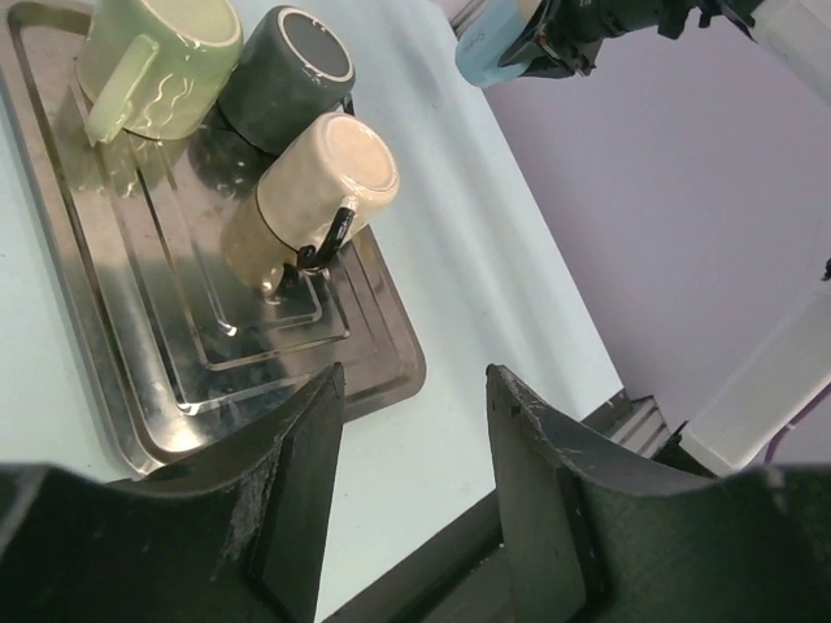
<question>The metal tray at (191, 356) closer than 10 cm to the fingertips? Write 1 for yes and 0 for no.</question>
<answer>0</answer>
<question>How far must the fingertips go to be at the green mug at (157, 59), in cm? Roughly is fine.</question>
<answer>29 cm</answer>
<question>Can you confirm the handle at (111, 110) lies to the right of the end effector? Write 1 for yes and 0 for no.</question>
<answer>0</answer>
